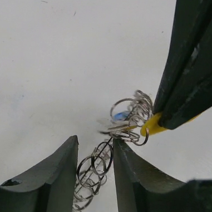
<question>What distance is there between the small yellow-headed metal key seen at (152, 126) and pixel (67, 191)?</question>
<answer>55 millimeters</answer>
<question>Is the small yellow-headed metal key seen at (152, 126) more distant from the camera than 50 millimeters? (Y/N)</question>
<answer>Y</answer>
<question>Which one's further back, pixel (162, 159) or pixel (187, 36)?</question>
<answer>pixel (162, 159)</answer>
